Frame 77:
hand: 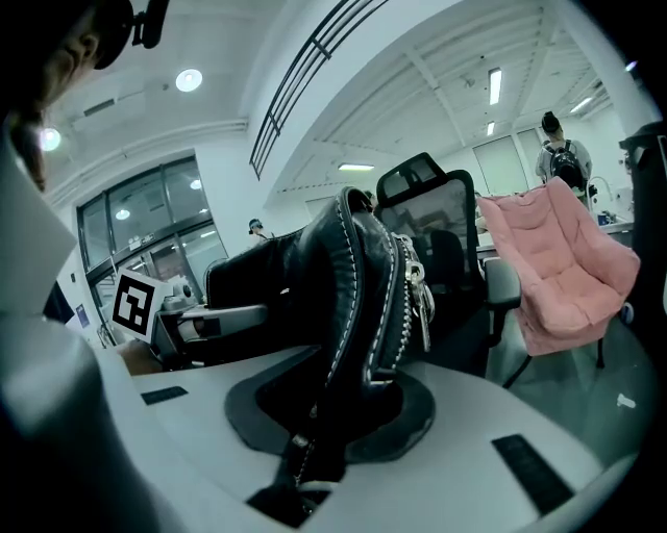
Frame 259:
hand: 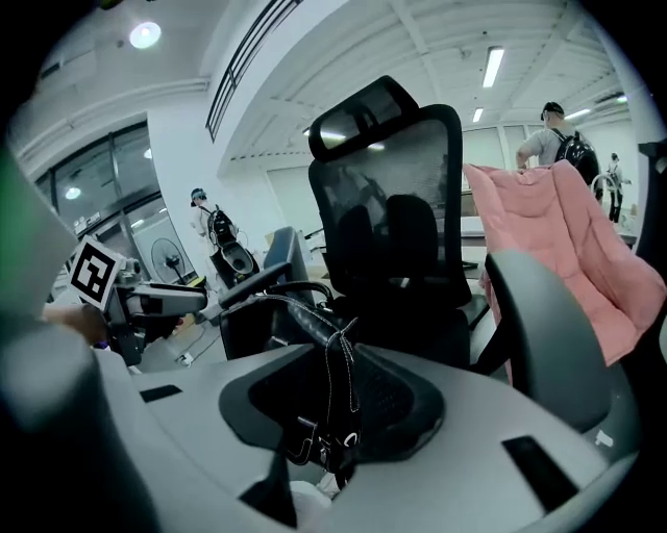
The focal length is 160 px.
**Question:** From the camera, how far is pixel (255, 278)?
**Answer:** roughly 0.43 m

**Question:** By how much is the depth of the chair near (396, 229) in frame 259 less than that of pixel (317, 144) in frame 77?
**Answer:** 1.79 m

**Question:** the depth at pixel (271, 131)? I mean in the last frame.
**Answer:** roughly 2.20 m

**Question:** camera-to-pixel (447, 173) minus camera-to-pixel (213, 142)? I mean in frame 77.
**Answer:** roughly -2.05 m

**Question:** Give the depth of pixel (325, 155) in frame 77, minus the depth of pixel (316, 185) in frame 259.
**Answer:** 2.12 m

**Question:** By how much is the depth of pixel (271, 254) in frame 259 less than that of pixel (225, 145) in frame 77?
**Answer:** 2.02 m

